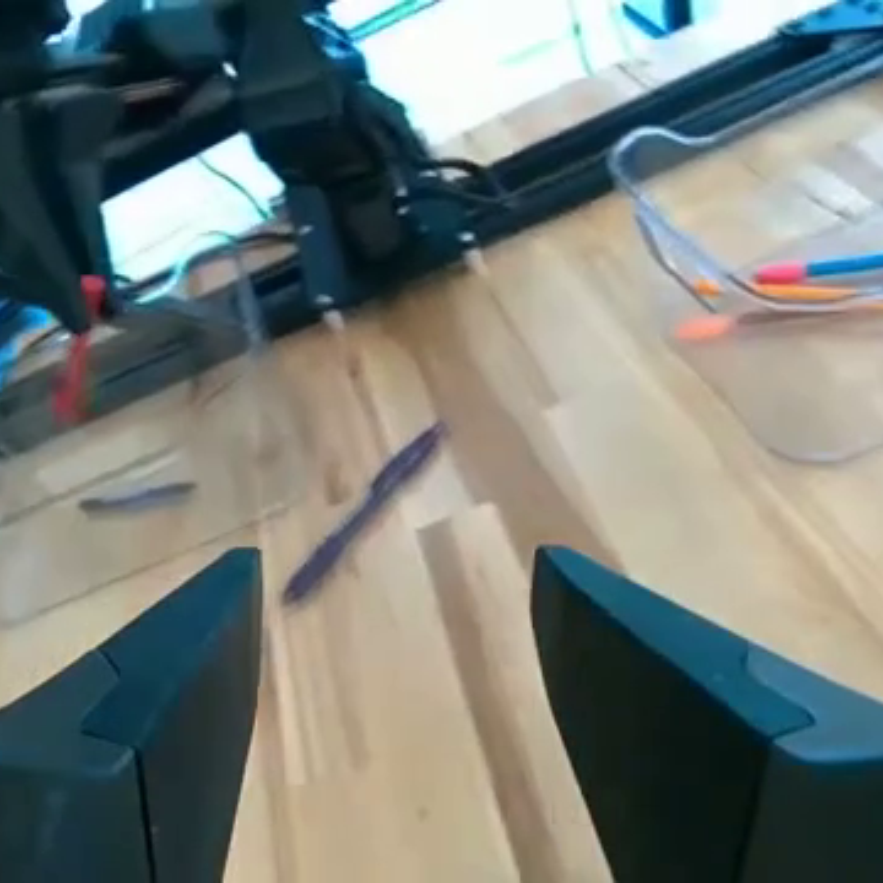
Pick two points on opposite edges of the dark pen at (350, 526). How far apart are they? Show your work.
Physical span ~ 13.5 cm
Endpoints: (285, 601), (440, 424)
Span in the image = sqrt((440 - 285)**2 + (601 - 424)**2) = 235 px
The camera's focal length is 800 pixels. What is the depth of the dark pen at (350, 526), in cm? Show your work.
Distance from the camera = focal length * physical span / span in the image = 800 * 13.5 / 235 = 46.0 cm
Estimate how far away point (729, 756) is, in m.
0.064
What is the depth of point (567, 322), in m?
0.484
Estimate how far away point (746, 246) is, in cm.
46.8
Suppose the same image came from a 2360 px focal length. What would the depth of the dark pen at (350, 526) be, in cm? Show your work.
Distance from the camera = focal length * physical span / span in the image = 2360 * 13.5 / 235 = 135.6 cm
